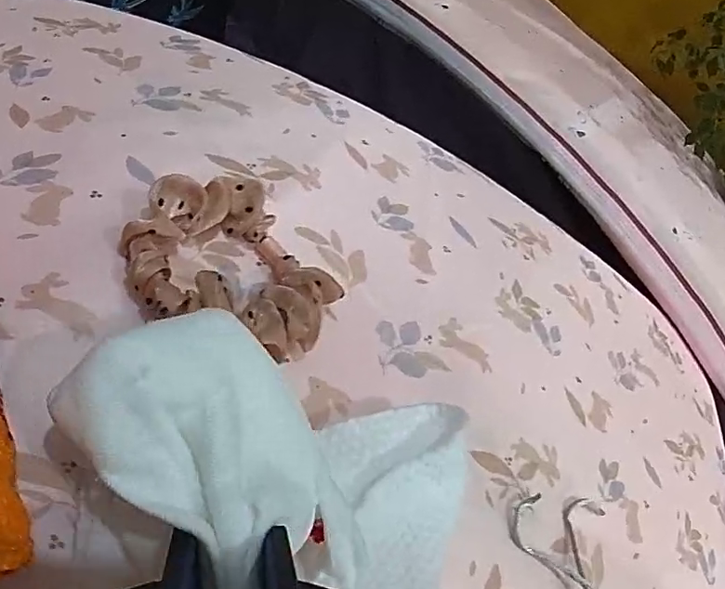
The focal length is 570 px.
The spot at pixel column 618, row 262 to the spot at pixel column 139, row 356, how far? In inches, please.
roughly 15.4 in

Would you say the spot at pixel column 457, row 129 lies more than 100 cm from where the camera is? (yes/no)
no

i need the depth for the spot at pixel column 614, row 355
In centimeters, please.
31.7 cm, roughly.

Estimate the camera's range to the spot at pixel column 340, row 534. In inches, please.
About 5.4 in from the camera.

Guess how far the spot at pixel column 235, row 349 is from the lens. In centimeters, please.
About 13.1 cm from the camera.

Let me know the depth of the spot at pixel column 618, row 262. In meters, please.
About 0.417 m from the camera.

